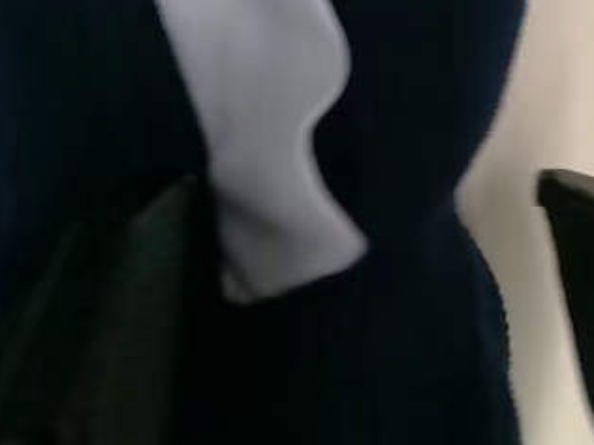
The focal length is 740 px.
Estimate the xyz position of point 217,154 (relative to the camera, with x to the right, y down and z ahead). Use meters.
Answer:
(-0.010, -0.009, 0.094)

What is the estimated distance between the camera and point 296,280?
94 mm

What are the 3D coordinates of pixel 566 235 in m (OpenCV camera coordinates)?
(0.032, 0.002, 0.089)

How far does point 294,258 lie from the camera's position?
9.4 centimetres

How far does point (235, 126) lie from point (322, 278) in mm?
22

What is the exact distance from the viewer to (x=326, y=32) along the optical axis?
8.8cm

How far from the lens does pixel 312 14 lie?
0.292 ft

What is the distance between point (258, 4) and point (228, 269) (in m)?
0.033

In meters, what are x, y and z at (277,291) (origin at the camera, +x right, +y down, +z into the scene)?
(-0.002, 0.009, 0.095)

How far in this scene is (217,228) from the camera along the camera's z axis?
9.4 cm

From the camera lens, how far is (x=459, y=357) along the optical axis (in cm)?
9.5

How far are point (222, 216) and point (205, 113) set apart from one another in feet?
0.044

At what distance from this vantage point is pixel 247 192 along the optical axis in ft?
0.307

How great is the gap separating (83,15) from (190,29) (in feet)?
0.044

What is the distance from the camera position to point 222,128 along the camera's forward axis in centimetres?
9.4

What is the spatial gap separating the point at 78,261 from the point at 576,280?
0.056 metres

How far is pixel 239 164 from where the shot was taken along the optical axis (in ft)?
0.306
